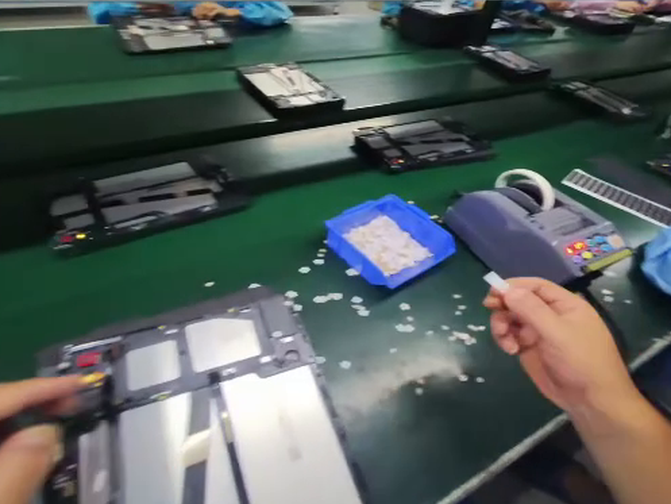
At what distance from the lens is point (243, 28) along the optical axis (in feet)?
3.576

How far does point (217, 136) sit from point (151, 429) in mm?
624

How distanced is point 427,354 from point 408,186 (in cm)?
35.2

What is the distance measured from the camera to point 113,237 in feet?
1.923

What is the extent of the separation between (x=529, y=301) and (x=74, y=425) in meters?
0.314

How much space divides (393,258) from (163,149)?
1.495ft

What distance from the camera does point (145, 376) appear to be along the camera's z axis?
1.054 feet

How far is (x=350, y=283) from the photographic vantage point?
23.10 inches

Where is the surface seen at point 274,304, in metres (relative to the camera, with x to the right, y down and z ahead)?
(-0.045, 0.050, 0.358)

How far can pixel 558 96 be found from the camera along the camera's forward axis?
1.045 meters

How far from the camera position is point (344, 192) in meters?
0.693

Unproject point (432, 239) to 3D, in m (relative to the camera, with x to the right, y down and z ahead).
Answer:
(0.135, -0.023, 0.598)

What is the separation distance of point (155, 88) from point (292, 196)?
18.20 inches

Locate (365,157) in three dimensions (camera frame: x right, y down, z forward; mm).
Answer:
(55, -231, 771)

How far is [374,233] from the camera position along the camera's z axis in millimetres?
631

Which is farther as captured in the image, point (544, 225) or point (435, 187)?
point (435, 187)

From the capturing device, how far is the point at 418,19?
110.9 centimetres

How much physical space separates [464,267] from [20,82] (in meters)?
0.943

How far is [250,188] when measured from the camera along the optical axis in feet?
2.223
